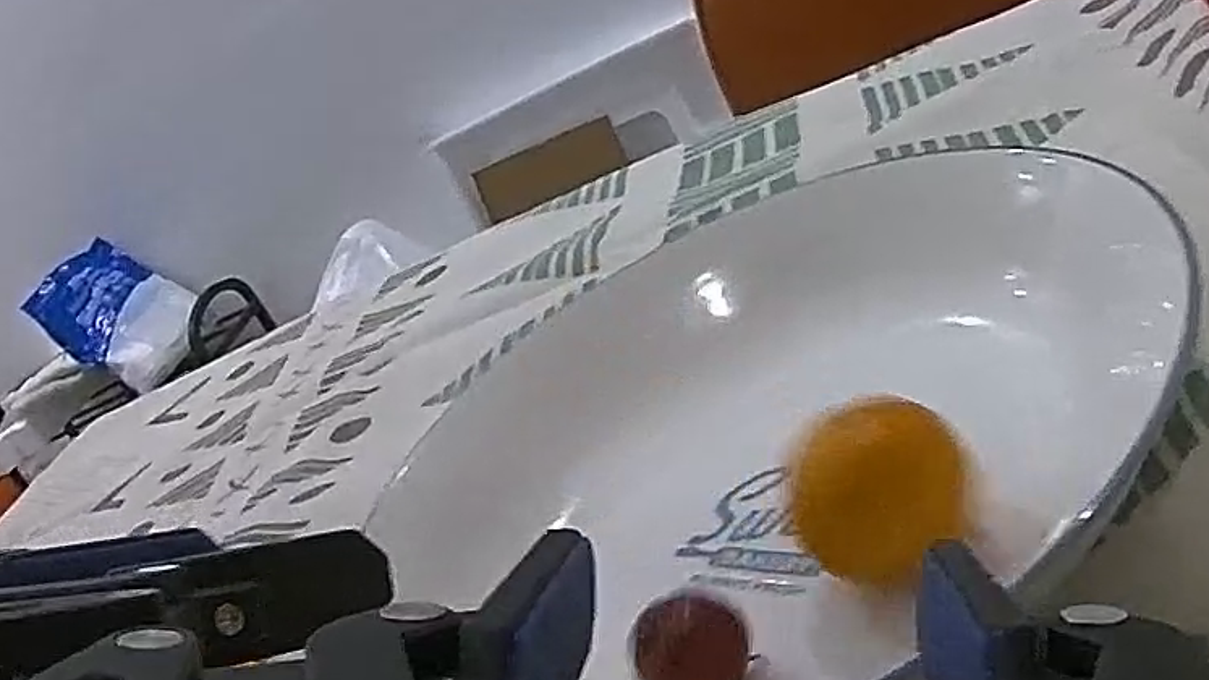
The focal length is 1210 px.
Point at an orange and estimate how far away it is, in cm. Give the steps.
Pixel: (881, 470)
Endpoints: (878, 397), (878, 586)
Span in the image = 586 − 397 = 189 px
Actual span ≈ 3.7 cm
Distance = focal length × actual span ÷ span in the image = 1210 × 3.7 ÷ 189 = 23.7 cm
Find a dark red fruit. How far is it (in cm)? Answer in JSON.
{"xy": [693, 645], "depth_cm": 22.0}
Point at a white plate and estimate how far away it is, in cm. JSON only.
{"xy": [1025, 293], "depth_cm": 28.6}
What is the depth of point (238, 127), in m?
1.897
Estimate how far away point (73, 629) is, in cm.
13.9
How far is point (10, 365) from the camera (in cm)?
214.9
